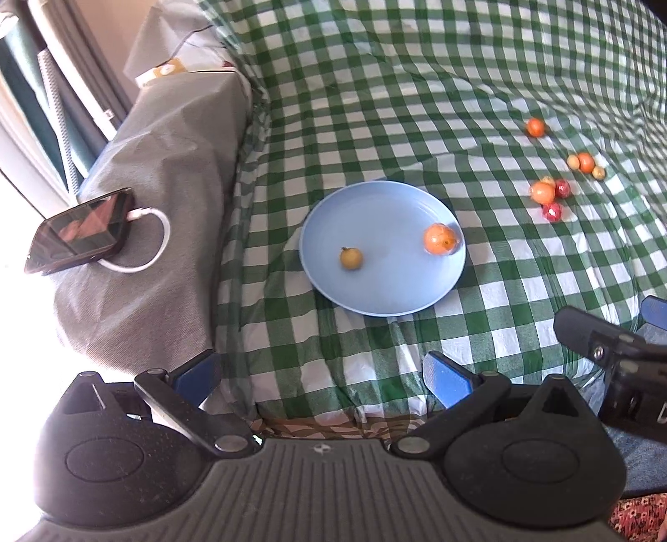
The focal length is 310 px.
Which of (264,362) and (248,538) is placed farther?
(264,362)

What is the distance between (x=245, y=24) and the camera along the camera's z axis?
1.541 ft

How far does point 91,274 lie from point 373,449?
0.29 m

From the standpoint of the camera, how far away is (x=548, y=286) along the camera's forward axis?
0.32 m

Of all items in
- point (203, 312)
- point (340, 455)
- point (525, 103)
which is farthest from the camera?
point (525, 103)

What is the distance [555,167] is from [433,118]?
0.820ft

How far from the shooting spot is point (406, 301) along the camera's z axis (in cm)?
33.6

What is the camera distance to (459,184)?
0.42 m

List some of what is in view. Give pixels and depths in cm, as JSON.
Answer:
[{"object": "phone", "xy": [77, 229], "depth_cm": 24.2}]

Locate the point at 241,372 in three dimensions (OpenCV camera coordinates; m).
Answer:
(-0.088, 0.100, 0.309)

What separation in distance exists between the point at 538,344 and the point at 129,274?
43.4 centimetres

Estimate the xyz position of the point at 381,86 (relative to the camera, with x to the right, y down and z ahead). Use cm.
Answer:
(11.5, -39.2, 54.1)

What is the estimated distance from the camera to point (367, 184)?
0.41 m

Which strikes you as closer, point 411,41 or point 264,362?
point 264,362

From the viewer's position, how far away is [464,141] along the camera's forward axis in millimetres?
468

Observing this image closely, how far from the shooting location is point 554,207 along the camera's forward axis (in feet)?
1.15

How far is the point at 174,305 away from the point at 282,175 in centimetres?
29.6

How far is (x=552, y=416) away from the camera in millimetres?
59
